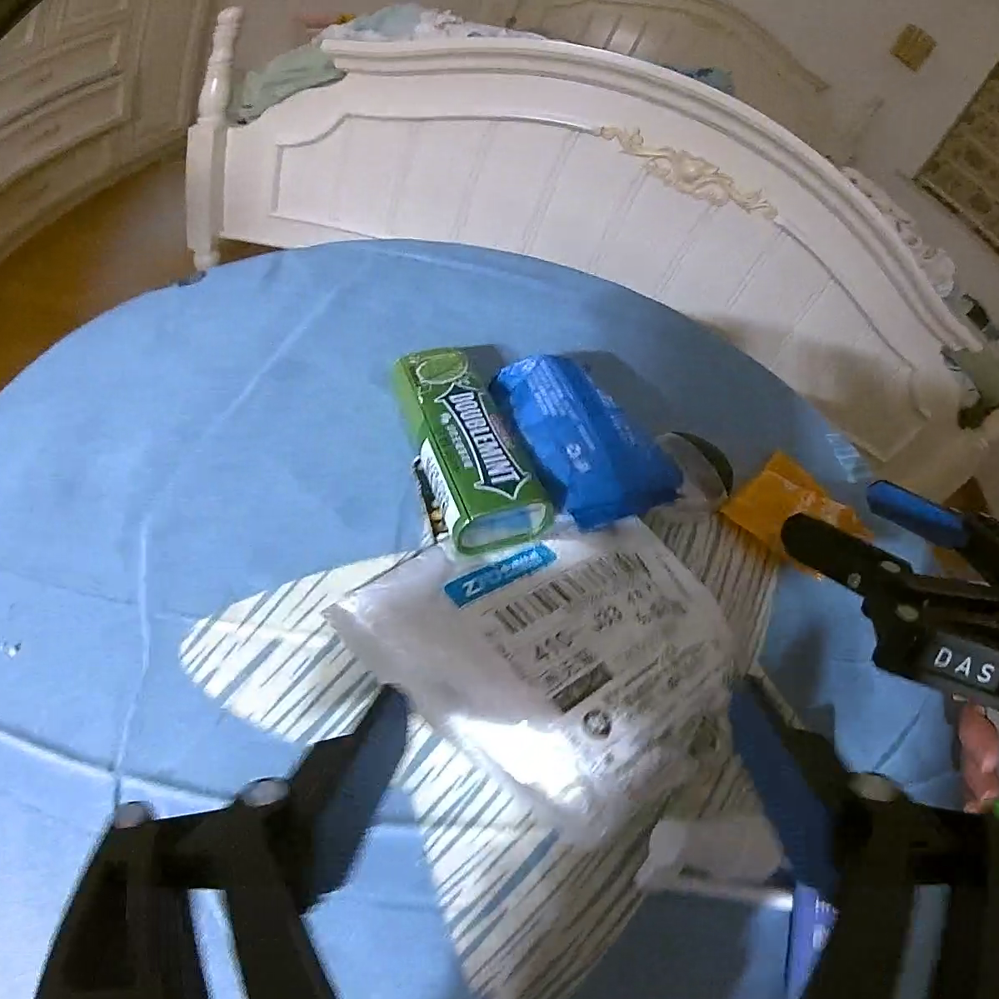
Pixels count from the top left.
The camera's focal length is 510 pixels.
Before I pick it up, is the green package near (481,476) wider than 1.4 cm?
yes
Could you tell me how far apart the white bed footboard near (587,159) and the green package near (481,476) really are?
about 82.2 cm
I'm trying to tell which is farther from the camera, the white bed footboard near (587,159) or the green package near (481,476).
the white bed footboard
